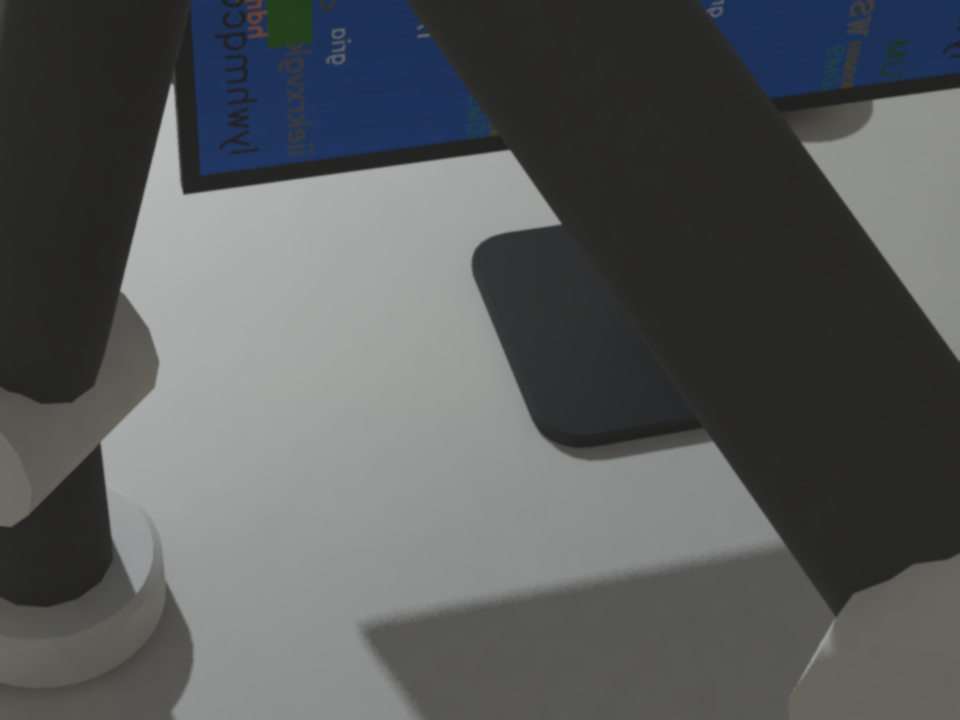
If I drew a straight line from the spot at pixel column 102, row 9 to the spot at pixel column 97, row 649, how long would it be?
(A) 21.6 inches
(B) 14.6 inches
B

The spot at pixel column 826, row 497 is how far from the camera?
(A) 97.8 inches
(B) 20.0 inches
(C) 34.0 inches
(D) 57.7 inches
B

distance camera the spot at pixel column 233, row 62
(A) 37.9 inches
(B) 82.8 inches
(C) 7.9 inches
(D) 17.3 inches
A

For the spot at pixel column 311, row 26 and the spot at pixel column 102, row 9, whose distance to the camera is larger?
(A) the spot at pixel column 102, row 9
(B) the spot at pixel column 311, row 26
B

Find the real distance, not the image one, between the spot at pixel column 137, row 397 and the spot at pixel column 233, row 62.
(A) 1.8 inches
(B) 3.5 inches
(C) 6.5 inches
C

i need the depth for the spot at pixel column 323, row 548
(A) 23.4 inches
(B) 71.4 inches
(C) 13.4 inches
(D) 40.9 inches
D

